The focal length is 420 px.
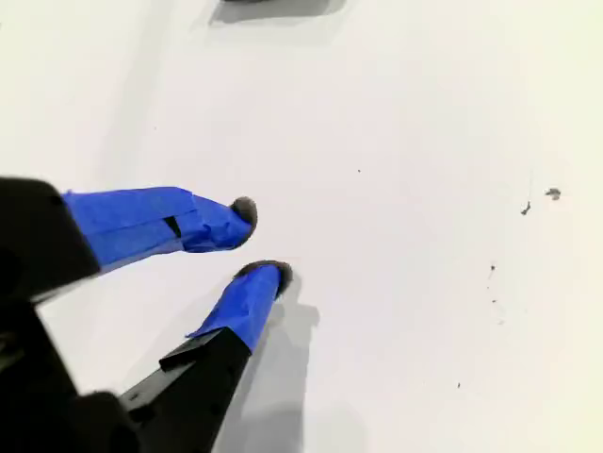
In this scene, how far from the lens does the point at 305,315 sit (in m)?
0.153

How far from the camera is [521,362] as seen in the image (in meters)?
0.114

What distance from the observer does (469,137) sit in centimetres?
14.8

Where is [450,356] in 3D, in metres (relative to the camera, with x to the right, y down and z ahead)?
(0.042, 0.038, 0.124)

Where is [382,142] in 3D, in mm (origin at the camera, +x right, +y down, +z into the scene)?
(30, -33, 166)

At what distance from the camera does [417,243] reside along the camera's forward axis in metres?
0.142

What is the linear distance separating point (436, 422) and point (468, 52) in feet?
0.427

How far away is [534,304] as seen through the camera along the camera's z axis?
118mm

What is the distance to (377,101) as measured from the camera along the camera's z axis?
0.574ft

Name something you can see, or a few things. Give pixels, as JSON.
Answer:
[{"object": "towel", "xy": [245, 0]}]

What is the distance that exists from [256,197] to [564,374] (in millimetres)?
128

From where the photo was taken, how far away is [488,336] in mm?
121

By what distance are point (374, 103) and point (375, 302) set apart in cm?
8.3

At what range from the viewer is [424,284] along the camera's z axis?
5.35 inches

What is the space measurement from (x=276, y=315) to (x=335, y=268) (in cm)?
2.9

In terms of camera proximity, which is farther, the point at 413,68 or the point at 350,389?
the point at 413,68

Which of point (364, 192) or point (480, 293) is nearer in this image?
point (480, 293)
